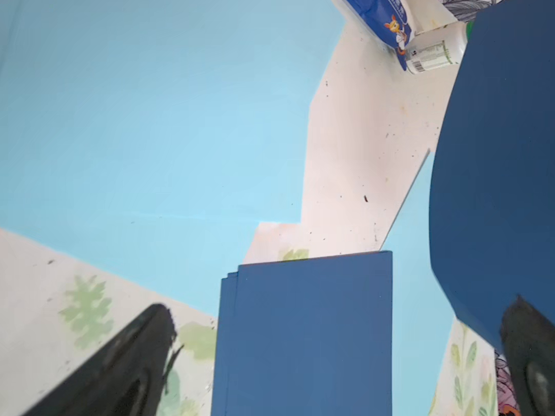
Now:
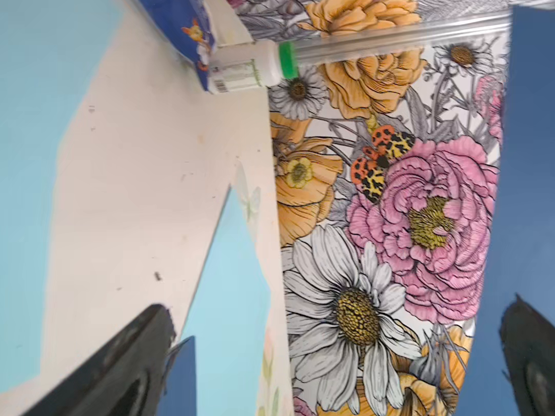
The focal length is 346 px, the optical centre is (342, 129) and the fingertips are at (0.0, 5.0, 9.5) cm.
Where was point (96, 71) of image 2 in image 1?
[328, 64]
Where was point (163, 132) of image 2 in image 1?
[372, 101]
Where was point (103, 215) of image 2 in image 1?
[333, 149]
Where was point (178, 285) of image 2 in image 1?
[381, 211]
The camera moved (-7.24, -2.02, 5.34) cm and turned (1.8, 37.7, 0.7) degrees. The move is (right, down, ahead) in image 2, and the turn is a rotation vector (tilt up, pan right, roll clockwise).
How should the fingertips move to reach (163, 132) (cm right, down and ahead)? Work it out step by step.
Same point in image 1: (372, 101)
Lens distortion: small
Without the rotation = (372, 101) rotated by (-1.8, -37.7, -0.7) degrees = (119, 109)
Shift in x = 119 − 163 = -44 px
Pixels from centre = 119 − 342 = -223 px
Depth = (focal length × move right − pixels from centre × move ahead) / shift = (346 × (-7.24) − (-223) × 5.34) / (-44) = (-2505.04 − (-1190.82)) / (-44) = -1314.22 / (-44) = 29.9 cm
Right of the camera = (x − centre x) × depth / focal length = (163 − 342) × 29.9 / 346 = -15.5 cm
Down from the camera = (y − centre y) × depth / focal length = (132 − 129) × 29.9 / 346 = 0.3 cm
Offset = (right, down, depth) − fingertips = (-15.5, 0.3, 29.9) − (0.0, 5.0, 9.5) = (-15.5, -4.7, 20.4) cm
Would the fingertips close on that exact spot? no
